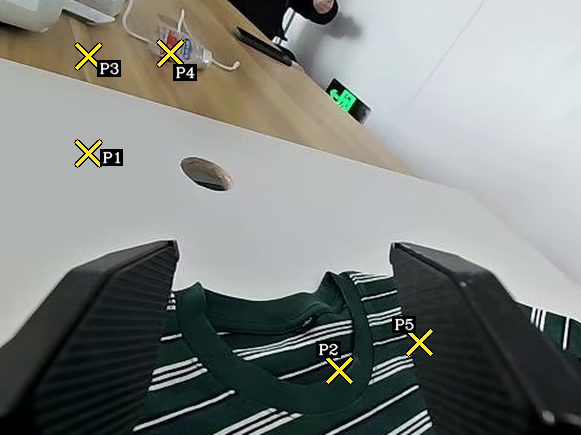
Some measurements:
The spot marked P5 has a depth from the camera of 3.3in.
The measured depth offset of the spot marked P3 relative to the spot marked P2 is 7.3in.
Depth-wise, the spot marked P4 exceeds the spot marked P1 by 9.8in.
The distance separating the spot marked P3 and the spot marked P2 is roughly 16.1in.
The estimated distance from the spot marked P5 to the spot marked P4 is 21.3in.
